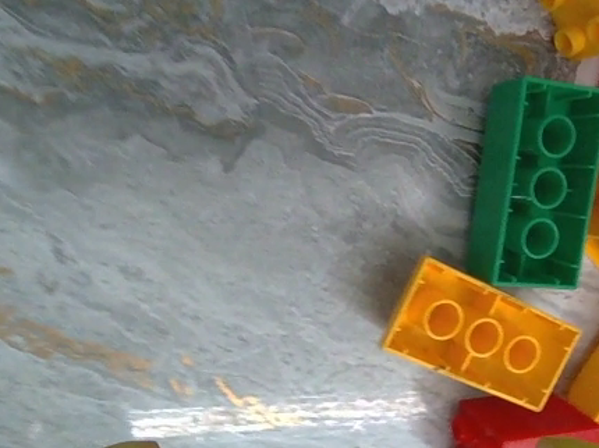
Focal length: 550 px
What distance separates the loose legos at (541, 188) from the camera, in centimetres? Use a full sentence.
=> The camera sees the loose legos at (541, 188) at a depth of 17.4 centimeters.
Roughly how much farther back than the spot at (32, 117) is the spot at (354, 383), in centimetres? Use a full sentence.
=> The spot at (354, 383) sits deeper in the scene than the spot at (32, 117), by 2.6 centimeters.
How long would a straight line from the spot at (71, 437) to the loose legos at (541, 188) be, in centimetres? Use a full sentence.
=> Measured point to point, the spot at (71, 437) and the loose legos at (541, 188) are 17.1 centimeters apart.
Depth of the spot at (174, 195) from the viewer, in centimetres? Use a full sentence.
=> The camera sees the spot at (174, 195) at a depth of 17.1 centimeters.
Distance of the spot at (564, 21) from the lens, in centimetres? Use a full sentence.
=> From the viewpoint of this photo, the spot at (564, 21) is 17.9 centimeters away.
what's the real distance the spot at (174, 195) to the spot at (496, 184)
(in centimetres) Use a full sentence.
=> The distance separating the spot at (174, 195) and the spot at (496, 184) is roughly 10.0 centimeters.
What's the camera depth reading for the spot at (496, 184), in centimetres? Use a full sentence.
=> From the viewpoint of this photo, the spot at (496, 184) is 16.9 centimeters away.
